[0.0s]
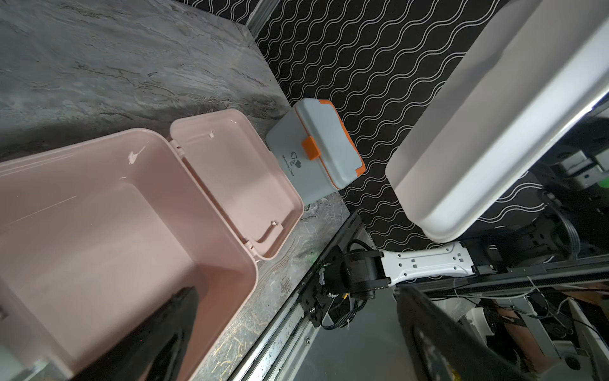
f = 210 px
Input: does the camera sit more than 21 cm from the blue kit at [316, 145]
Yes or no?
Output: Yes.
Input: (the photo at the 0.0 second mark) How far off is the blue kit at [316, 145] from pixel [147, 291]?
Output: About 37.3 cm.
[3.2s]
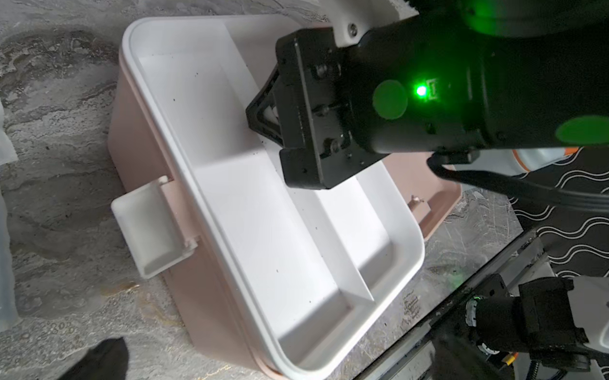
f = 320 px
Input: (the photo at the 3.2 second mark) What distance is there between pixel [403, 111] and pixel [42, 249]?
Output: About 26.9 cm.
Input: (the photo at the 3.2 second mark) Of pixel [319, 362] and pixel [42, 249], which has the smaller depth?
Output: Pixel [319, 362].
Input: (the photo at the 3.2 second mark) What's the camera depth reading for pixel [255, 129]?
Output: About 21.2 cm.
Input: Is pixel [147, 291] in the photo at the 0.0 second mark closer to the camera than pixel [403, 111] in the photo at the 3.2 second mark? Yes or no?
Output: No.
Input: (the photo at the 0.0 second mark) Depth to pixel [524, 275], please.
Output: About 38.9 cm.
